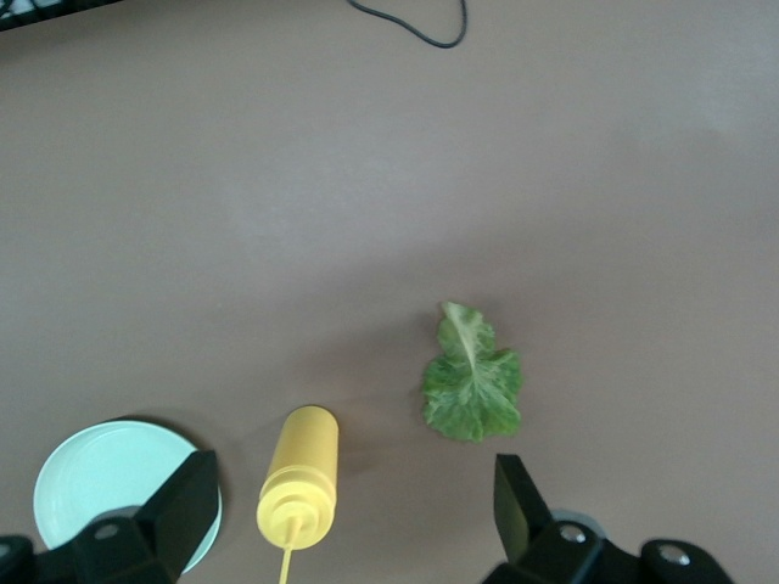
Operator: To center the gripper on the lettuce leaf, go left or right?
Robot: right
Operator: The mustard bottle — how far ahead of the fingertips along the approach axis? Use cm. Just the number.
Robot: 19
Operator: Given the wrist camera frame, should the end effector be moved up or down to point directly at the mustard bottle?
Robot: down
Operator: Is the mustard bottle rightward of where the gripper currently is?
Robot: Nope
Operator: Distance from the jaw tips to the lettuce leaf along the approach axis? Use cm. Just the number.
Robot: 35
